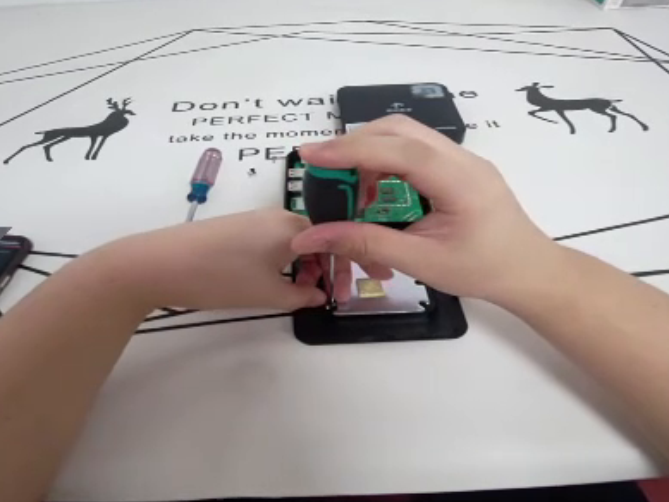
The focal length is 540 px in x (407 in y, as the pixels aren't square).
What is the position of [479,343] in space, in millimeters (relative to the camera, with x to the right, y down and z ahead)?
(85, 69, 342)

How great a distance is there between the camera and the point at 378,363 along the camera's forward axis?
1.098 feet

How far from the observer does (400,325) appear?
1.161 ft

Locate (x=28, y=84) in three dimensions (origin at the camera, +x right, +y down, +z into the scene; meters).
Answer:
(-0.344, -0.246, 0.559)

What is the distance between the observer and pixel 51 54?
60.2 centimetres

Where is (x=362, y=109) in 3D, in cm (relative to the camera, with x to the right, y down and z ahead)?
(2.6, -17.4, 48.5)

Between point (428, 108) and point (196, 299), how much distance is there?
1.067 feet

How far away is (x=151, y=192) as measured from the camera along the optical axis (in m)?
0.434

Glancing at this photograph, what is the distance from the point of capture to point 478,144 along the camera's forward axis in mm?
478

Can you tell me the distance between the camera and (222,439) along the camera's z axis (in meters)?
0.312

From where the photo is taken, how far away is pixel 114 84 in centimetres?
55.4

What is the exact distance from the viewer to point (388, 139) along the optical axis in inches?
7.94

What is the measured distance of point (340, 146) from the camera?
205 mm
